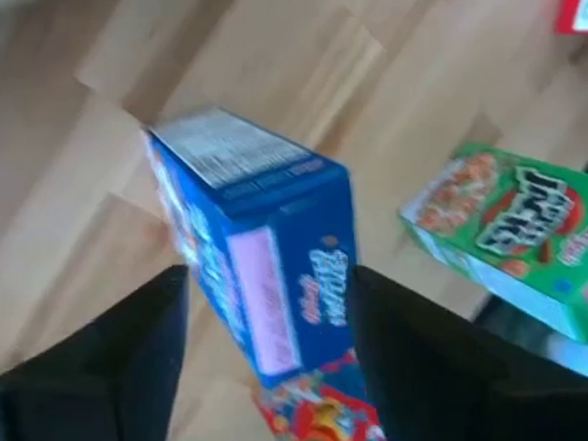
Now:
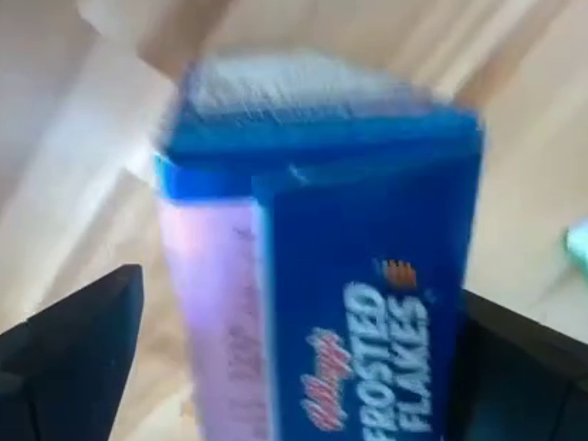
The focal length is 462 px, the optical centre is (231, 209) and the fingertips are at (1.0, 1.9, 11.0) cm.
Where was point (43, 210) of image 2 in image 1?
[40, 234]
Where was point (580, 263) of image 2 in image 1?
[409, 229]
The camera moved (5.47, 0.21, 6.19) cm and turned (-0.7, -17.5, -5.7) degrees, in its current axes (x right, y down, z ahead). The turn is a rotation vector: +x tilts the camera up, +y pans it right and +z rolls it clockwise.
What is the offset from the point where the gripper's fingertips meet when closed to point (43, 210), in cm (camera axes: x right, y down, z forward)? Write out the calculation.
Same point in image 1: (40, 234)
Lens distortion: small
With the camera's turn undone = (40, 234) rotated by (0.7, 17.5, 5.7) degrees = (190, 216)
Parallax in x = 190 - 43 = 147 px
Pixels from centre = 190 - 231 = -41 px
Depth = (focal length × move right - pixels from centre × move ahead) / parallax = (462 × 5.47 - (-41) × 6.19) / 147 = (2527.14 - (-253.79)) / 147 = 2780.93 / 147 = 18.9 cm
Right of the camera = (x - centre x) × depth / focal length = (43 - 231) × 18.9 / 462 = -7.7 cm
Down from the camera = (y - centre y) × depth / focal length = (210 - 209) × 18.9 / 462 = 0.0 cm
From the fingertips = (right, down, depth) - fingertips = (-7.7, 0.0, 18.9) - (1.0, 1.9, 11.0) = (-8.7, -1.9, 7.9) cm
Between the fingers? no
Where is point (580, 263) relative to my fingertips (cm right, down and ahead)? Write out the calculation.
Same point in image 1: (409, 229)
Lens distortion: small, but the parallax is too slight for a reliable depth
Depth by eye ≈ 20.1 cm
Right of the camera ≈ 15.4 cm
Down from the camera ≈ 2.4 cm
From the fingertips = (right, down, depth) - fingertips = (15.4, 2.4, 20.1) - (1.0, 1.9, 11.0) = (14.4, 0.5, 9.1) cm
Between the fingers? no
